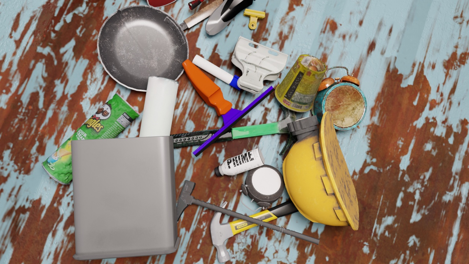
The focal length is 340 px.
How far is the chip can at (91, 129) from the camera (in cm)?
73.9
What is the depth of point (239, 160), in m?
0.762
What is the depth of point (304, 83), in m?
0.731
